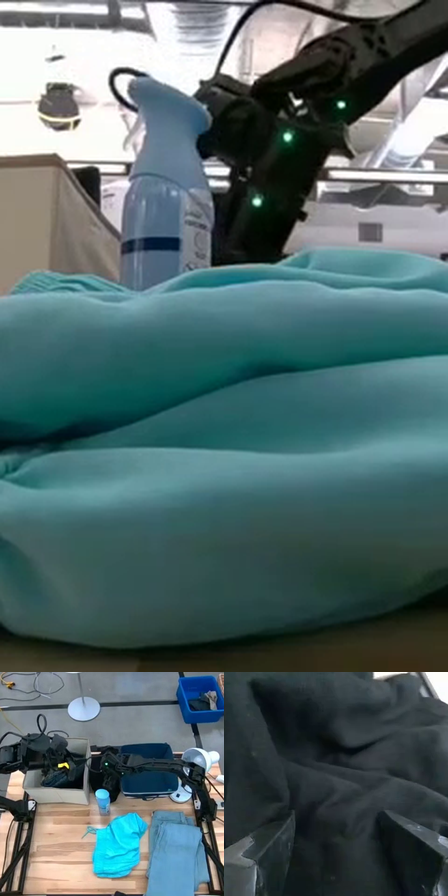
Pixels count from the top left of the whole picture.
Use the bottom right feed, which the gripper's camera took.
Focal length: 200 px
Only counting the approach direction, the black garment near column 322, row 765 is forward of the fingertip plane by 0.02 m.
